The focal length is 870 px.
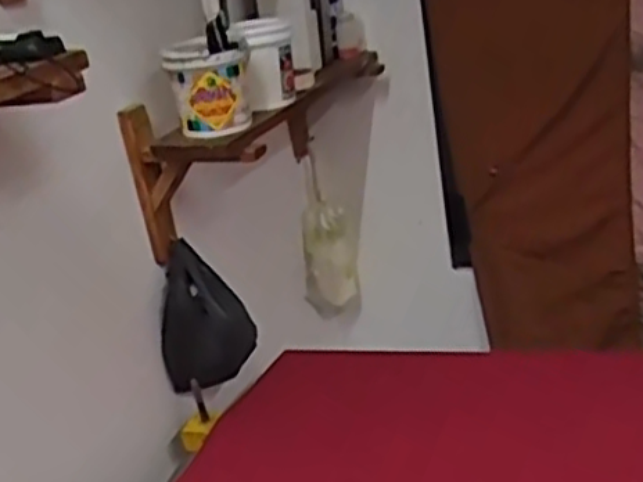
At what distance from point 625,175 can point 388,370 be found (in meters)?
0.622

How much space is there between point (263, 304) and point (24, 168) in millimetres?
789

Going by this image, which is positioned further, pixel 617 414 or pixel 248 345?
pixel 248 345

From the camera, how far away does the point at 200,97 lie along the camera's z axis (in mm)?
1221

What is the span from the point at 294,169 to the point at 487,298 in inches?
19.49

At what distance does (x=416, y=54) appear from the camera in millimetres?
1621

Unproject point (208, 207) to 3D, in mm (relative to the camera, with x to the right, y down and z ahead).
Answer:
(-214, -64, 1647)

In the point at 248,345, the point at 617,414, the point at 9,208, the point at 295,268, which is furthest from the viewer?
the point at 295,268

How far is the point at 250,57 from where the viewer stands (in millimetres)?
1252

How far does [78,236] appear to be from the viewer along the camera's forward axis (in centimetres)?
124.3

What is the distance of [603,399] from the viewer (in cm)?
127.1

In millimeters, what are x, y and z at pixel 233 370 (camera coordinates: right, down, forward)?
(-145, 213, 1430)

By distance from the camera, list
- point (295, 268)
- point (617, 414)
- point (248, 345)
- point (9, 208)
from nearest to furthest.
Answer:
point (9, 208) < point (617, 414) < point (248, 345) < point (295, 268)

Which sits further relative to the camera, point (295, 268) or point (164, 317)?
point (295, 268)

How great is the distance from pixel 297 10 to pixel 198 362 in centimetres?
61.5

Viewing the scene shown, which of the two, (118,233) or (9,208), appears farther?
(118,233)

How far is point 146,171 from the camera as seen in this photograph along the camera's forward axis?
1.298 metres

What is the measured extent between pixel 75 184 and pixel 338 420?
1.880 feet

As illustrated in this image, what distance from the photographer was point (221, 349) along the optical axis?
4.656ft

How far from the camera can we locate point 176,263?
4.472ft

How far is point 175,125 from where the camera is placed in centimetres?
127.4

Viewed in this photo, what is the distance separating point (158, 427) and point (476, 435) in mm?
502

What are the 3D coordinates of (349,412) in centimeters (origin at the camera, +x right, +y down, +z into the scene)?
(4.7, 28.1, 142.8)
